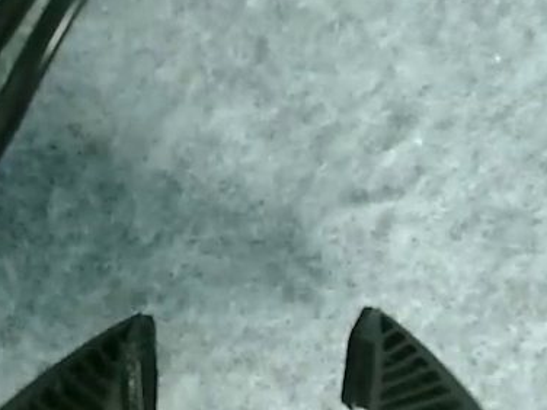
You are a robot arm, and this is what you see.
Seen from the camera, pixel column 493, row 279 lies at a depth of 15 cm.
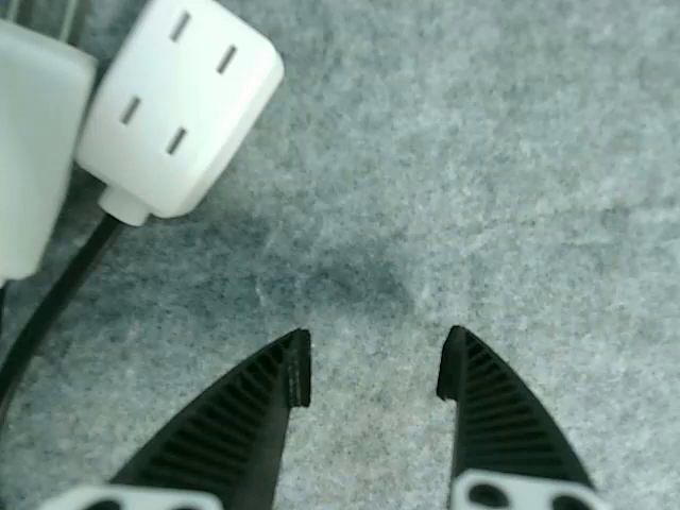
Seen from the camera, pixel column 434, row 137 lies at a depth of 14 cm.
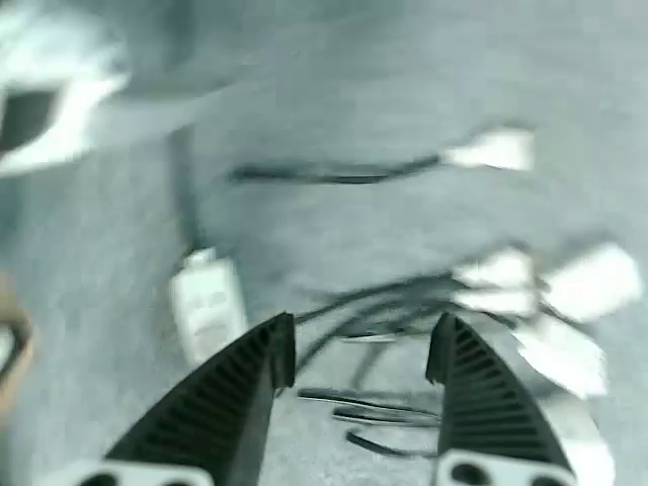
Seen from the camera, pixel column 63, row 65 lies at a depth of 24 cm.
